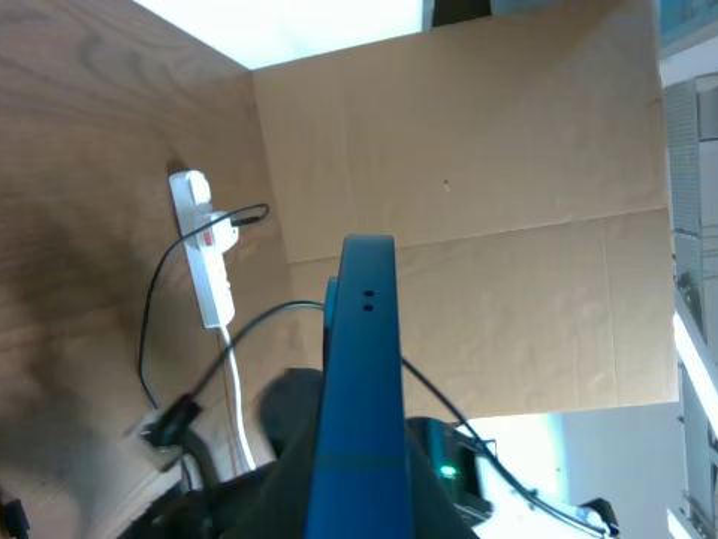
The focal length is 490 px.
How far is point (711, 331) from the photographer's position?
283.5 cm

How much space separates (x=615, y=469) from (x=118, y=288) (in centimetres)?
399.6

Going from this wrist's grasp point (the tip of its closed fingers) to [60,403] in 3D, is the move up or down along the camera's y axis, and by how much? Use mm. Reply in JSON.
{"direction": "down", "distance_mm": 74}

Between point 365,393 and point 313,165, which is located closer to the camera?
point 365,393

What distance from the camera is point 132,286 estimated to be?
0.508 meters

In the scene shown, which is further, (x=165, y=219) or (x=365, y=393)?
(x=165, y=219)

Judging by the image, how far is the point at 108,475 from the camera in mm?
431

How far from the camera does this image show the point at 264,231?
93.4 cm

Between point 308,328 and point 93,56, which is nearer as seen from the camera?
point 93,56

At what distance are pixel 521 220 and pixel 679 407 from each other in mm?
3318

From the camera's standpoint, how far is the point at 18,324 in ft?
1.182

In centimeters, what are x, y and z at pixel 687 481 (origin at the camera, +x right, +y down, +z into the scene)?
(238.6, 153.9, 349.0)

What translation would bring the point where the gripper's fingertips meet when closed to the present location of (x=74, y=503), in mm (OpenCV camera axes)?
(-229, 155, 293)

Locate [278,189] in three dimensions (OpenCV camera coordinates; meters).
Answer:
(-0.169, -0.169, 1.026)

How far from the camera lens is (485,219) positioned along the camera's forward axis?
38.11 inches

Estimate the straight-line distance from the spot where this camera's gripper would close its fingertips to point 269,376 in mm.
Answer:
794

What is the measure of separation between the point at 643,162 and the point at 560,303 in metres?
0.305

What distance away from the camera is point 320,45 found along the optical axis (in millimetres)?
920

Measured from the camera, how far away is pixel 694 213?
2.886 m

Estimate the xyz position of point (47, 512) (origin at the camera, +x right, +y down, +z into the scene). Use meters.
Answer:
(-0.234, 0.182, 0.361)

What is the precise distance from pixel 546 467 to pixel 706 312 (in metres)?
1.590

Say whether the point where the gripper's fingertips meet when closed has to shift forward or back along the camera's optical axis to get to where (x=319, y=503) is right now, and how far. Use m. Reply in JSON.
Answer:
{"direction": "back", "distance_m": 0.020}

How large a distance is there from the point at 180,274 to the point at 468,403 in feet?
2.269

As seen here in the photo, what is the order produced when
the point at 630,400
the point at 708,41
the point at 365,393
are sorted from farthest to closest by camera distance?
the point at 708,41, the point at 630,400, the point at 365,393

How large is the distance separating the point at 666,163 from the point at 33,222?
98.4 cm

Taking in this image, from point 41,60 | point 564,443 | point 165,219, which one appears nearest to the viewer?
point 41,60

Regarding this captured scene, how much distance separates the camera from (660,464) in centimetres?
349.5
